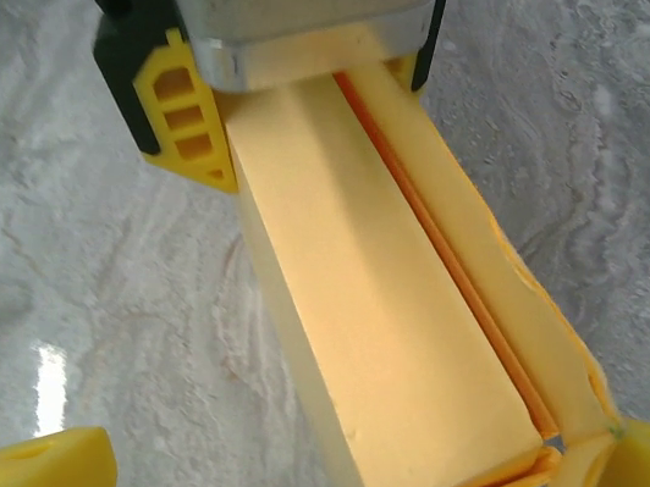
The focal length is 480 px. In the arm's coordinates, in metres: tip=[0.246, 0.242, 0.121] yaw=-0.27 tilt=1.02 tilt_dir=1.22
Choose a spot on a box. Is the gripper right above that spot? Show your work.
Box: at (378, 350)
Spot straight below the gripper: (343, 452)
Offset right in the picture: about 0.007 m
Offset up in the picture: about 0.022 m
Picture right, in the arm's axes = (cos(yaw), sin(yaw)) = (cos(-0.27), sin(-0.27)) = (0.964, -0.267)
Picture up, in the arm's axes = (-sin(yaw), cos(yaw)) = (0.267, 0.964)
Move = offset right * picture right + offset up * picture up = 0.007 * (0.964, -0.267) + 0.022 * (0.267, 0.964) = (0.013, 0.019) m
Target = tip + move = (0.246, 0.242) + (0.013, 0.019) = (0.259, 0.261) m
Distance to move = sqrt(0.013^2 + 0.019^2) = 0.023 m
Lined up (within 0.02 m)? 0.023 >= 0.02, so no
